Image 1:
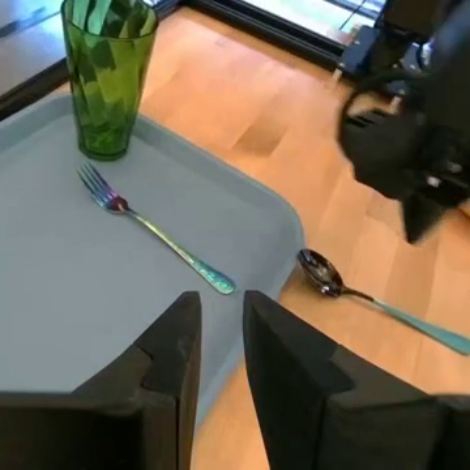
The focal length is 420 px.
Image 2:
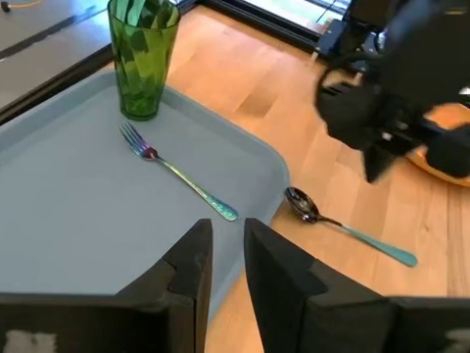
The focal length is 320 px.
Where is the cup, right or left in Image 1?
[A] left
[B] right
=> [A]
